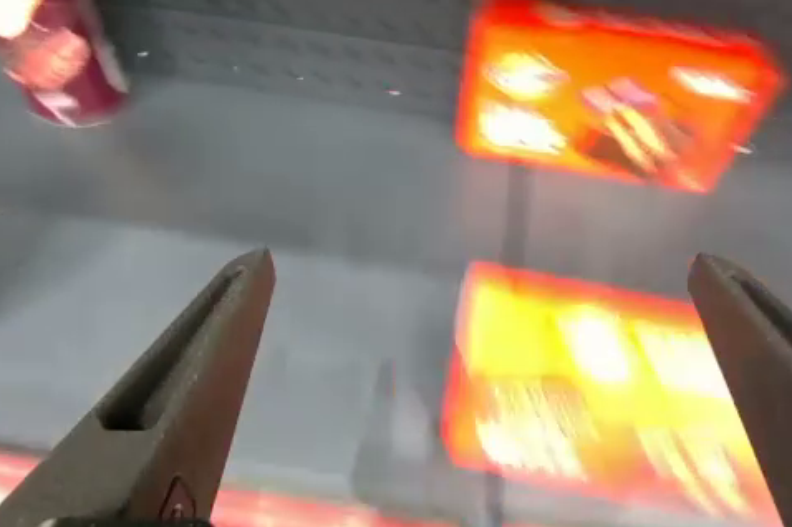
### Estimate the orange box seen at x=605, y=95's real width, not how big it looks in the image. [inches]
I'd estimate 4.3 inches.

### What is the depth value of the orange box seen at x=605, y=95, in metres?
Somewhere near 0.375 metres.

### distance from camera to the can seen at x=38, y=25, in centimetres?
34.5 centimetres, roughly.

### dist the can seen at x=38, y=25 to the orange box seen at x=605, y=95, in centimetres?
I'd say 37.7 centimetres.

